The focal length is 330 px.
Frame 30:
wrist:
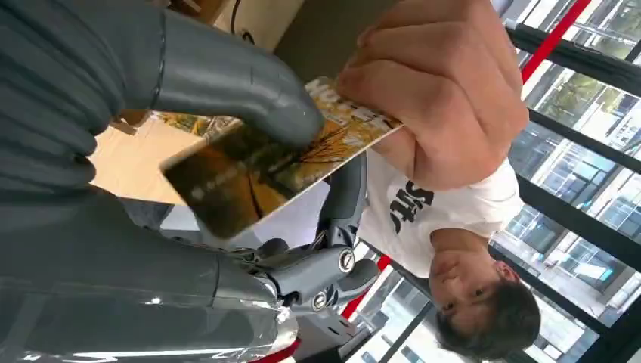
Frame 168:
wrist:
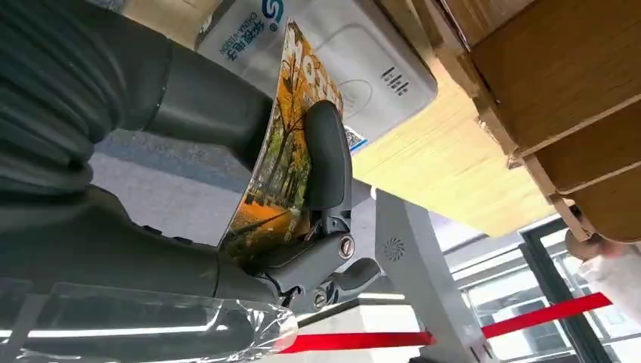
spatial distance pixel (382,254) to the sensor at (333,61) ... 1.21 m
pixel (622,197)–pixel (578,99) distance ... 0.05 m
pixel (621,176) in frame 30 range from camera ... 2.67 m
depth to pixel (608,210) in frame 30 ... 2.69 m
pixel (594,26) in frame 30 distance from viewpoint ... 2.84 m
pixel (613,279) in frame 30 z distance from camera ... 2.64 m
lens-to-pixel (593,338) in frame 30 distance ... 2.66 m
